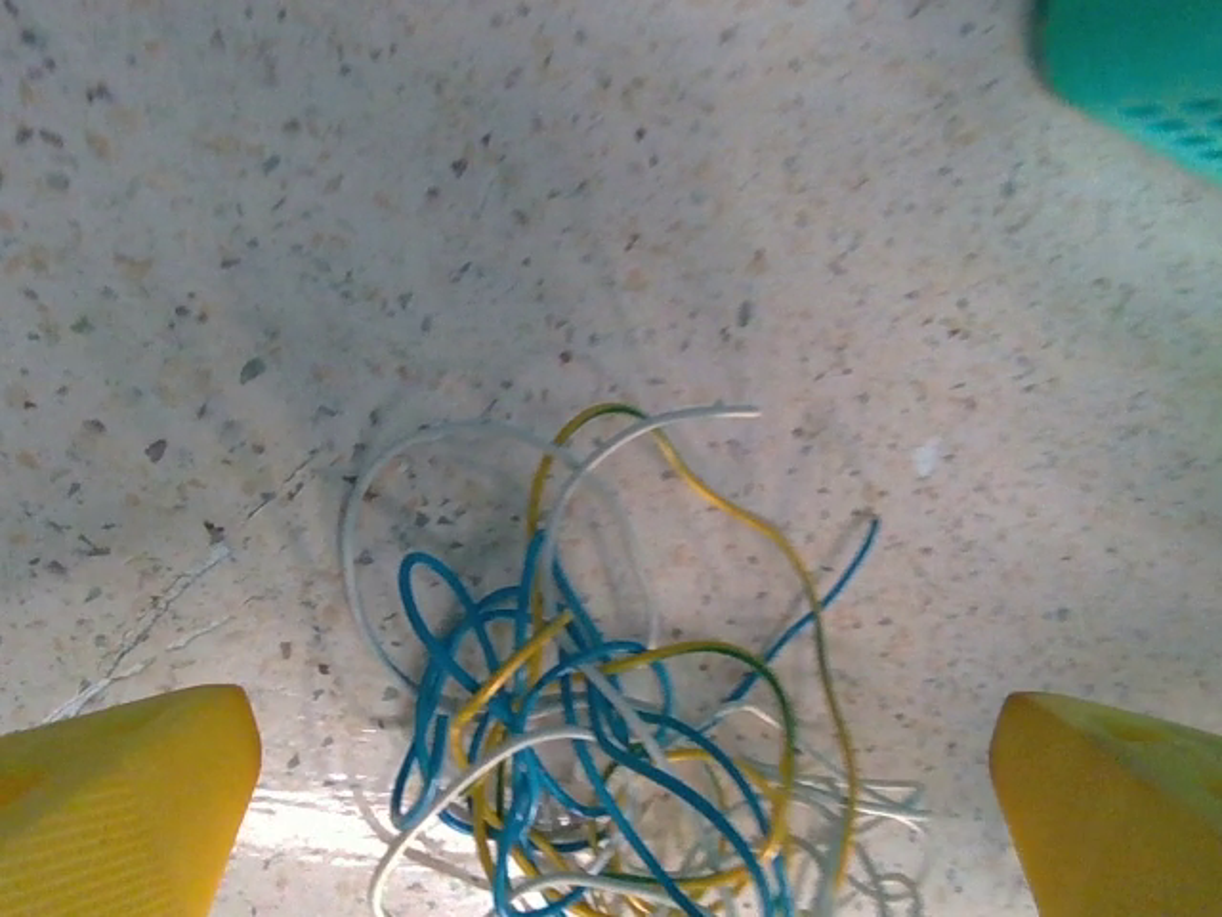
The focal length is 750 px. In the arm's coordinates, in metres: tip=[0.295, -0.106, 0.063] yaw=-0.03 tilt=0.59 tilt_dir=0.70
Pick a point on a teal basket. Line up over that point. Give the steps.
Teal basket: at (1135, 62)
Where the gripper would land: (530, 646)
Offset right in the picture ~ 0.135 m
Offset up in the picture ~ 0.113 m
Picture right, in the arm's axes = (cos(yaw), sin(yaw)) = (cos(-0.03), sin(-0.03)) = (1.000, -0.030)
Picture up, in the arm's axes = (-sin(yaw), cos(yaw)) = (0.030, 1.000)
Move = offset right * picture right + offset up * picture up = 0.135 * (1.000, -0.030) + 0.113 * (0.030, 1.000) = (0.138, 0.109) m
New position = tip + move = (0.295, -0.106) + (0.138, 0.109) = (0.433, 0.003) m
Distance to move = sqrt(0.138**2 + 0.109**2) = 0.176 m
Lined up already (within 0.02 m)? 0.176 >= 0.02, so no
